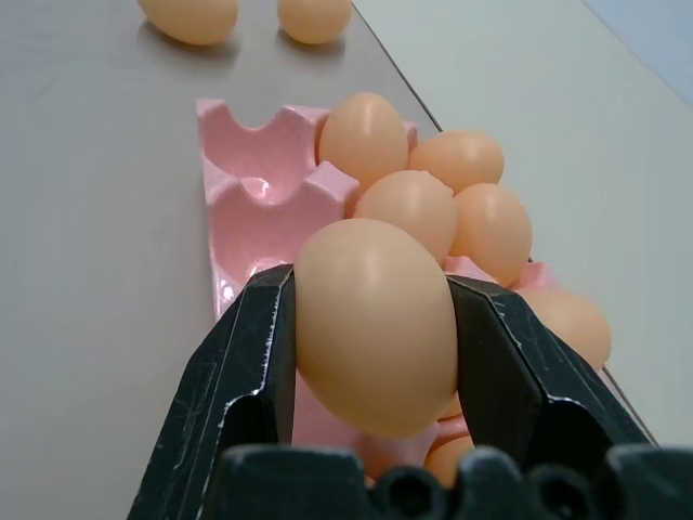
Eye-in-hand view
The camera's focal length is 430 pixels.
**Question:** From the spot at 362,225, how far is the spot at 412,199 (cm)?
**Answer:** About 5.7 cm.

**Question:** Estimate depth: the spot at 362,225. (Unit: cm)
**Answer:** About 9.6 cm.

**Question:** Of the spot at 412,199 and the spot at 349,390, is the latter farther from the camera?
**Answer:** No.

